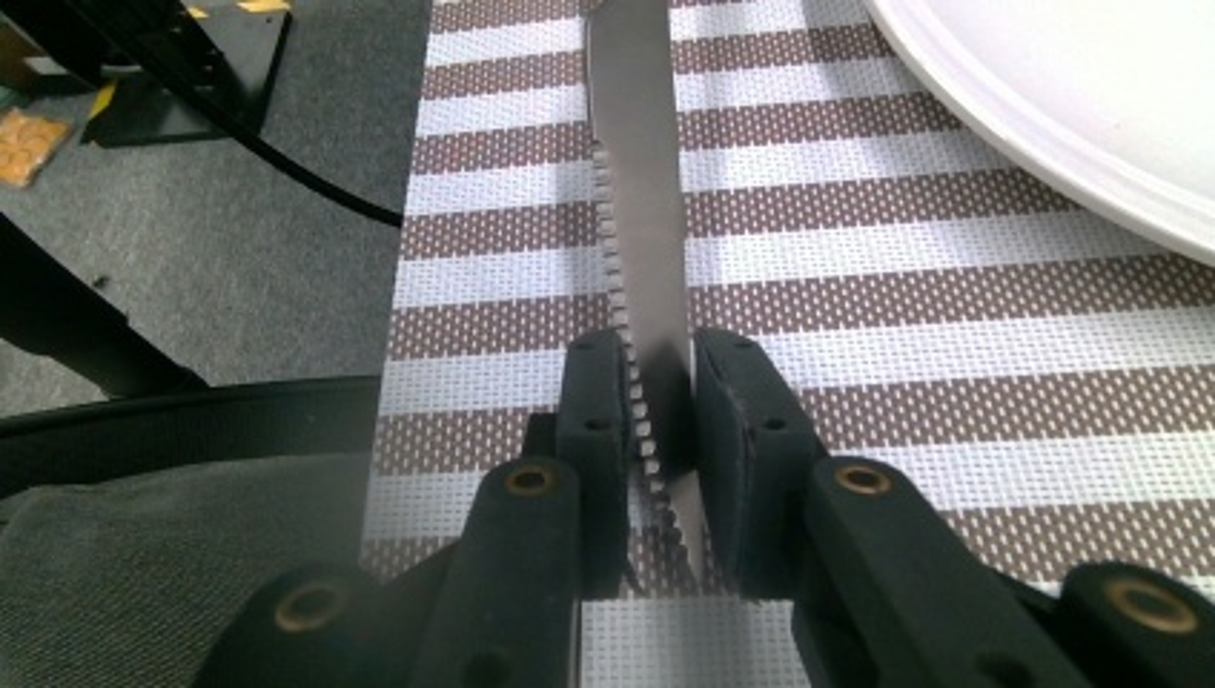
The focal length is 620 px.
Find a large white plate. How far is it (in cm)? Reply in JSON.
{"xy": [1078, 78], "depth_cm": 13.0}
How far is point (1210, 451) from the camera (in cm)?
10.1
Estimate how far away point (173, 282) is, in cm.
97.7
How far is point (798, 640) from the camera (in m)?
0.073
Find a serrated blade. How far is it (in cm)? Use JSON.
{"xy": [631, 78], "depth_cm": 9.7}
